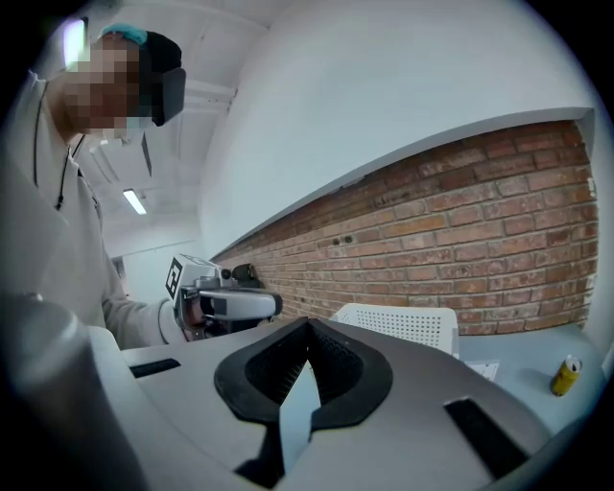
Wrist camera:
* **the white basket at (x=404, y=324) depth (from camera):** 377 millimeters
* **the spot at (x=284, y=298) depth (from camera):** 1196 millimeters
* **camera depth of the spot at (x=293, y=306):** 1127 millimeters
